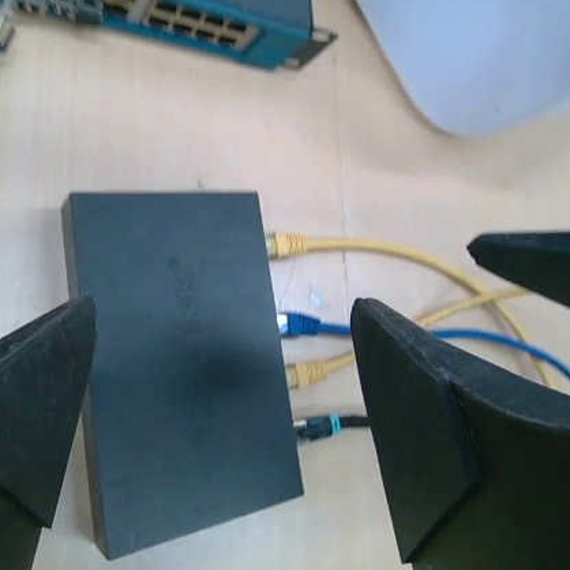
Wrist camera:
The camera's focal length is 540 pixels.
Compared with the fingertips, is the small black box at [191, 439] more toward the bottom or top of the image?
Bottom.

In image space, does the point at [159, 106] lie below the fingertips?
No.

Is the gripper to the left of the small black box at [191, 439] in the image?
No.

